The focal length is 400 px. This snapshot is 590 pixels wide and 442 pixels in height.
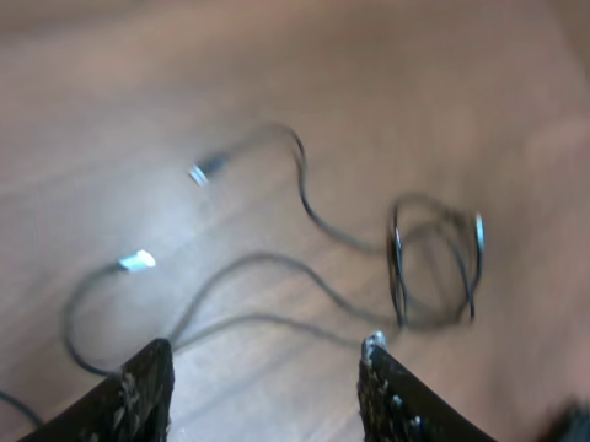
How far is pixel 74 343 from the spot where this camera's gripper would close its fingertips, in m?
0.386

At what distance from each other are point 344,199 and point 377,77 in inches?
9.14

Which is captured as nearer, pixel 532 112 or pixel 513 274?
pixel 513 274

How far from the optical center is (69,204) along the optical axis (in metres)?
0.430

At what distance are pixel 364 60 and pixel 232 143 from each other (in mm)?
285

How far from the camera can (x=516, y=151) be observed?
0.744 meters

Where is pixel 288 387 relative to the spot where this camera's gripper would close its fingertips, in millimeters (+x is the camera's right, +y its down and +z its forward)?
(-2, 163, 377)

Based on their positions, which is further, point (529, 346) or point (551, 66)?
point (551, 66)

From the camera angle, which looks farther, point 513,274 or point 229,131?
point 513,274

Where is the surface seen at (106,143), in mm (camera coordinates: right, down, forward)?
(-226, -93, 463)

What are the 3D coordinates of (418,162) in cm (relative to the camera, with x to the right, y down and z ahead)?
(19.5, -9.3, 64.6)

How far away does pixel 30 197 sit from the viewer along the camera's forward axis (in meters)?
0.416

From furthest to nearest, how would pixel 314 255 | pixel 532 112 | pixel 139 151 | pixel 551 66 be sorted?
pixel 551 66
pixel 532 112
pixel 314 255
pixel 139 151

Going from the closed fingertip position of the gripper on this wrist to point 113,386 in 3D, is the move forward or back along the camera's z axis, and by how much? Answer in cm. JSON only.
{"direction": "back", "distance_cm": 2.8}

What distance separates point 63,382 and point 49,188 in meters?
0.207

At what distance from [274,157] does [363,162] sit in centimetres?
14.1

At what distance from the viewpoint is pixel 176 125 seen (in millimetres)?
503

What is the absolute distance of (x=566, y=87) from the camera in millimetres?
842

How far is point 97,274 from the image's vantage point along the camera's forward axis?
42.2cm

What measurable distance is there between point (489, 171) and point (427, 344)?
0.329 meters

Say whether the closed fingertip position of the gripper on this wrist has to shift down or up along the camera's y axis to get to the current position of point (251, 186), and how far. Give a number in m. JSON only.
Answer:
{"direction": "up", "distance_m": 0.080}

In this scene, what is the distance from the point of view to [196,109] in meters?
0.520

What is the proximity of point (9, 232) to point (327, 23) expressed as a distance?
54.5 centimetres

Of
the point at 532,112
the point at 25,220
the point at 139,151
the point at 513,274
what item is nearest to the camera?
the point at 25,220

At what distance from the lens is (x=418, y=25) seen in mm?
737

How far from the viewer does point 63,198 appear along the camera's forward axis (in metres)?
0.429

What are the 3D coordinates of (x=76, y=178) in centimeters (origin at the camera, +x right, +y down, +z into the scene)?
(-24.9, -4.8, 44.0)
